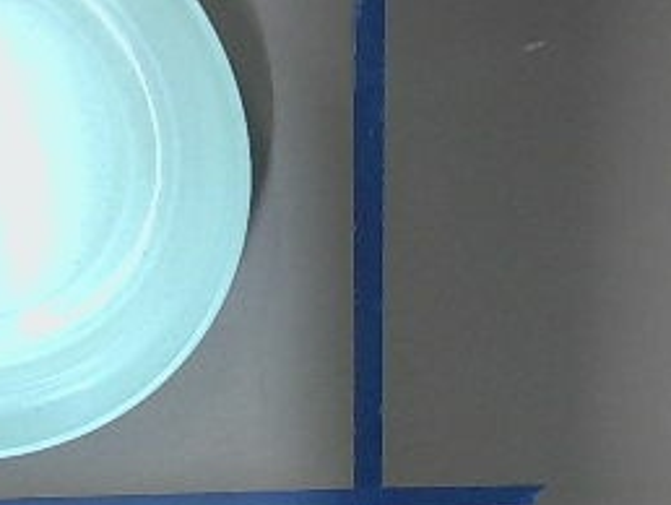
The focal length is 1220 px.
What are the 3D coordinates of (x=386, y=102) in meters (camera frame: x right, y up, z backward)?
(0.016, 0.047, -0.384)

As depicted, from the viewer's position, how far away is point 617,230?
1.325 ft

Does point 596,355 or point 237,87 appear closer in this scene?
point 237,87

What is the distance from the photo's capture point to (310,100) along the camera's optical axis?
0.382 m

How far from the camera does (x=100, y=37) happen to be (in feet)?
1.195

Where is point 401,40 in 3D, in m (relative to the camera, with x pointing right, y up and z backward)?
(0.020, 0.065, -0.377)

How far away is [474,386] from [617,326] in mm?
52

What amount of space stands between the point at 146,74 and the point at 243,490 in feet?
0.516

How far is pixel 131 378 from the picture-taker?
1.286ft

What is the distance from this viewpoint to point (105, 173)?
0.381 metres

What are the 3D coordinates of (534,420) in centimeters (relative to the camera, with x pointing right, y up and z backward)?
(6.9, -5.9, -42.9)

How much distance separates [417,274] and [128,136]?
10.5cm

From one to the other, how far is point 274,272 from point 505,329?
8.1 centimetres

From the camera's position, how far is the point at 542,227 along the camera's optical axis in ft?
1.320

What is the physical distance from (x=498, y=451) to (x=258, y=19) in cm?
17.4

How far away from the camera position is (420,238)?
402 mm

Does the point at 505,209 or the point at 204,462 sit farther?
the point at 204,462

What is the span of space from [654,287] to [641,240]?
18 millimetres

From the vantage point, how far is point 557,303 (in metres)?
0.412

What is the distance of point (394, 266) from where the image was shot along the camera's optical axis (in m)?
0.405
